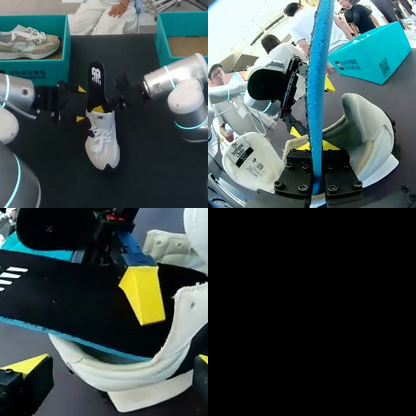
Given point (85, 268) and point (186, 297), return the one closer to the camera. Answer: I'd say point (186, 297).
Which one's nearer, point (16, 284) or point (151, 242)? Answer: Point (16, 284) is closer to the camera.
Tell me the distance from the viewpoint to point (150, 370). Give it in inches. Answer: Roughly 5.2 inches from the viewpoint.
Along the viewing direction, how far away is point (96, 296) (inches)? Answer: Close to 5.2 inches.
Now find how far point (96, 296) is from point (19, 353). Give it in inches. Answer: Just about 12.7 inches.
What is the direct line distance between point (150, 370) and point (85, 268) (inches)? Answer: They're about 3.4 inches apart.
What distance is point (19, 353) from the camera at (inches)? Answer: 15.2 inches.
